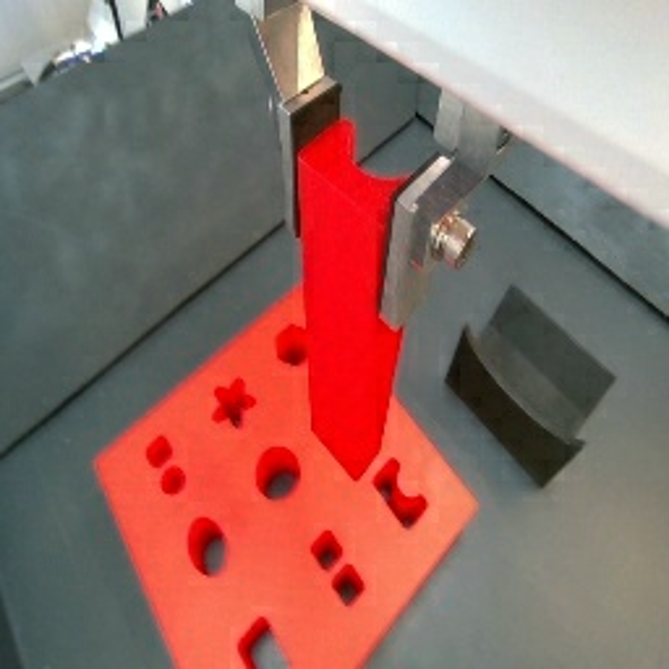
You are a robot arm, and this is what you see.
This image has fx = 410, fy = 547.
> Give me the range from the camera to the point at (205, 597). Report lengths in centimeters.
30 cm.
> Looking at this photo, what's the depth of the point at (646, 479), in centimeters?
Somewhere near 38 cm.
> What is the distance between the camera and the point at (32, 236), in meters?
Roughly 0.39 m.
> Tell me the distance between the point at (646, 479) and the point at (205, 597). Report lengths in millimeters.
roughly 405 mm
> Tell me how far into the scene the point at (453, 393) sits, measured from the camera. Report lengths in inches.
The point at (453, 393) sits about 17 in away.
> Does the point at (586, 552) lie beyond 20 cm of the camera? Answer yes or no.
yes
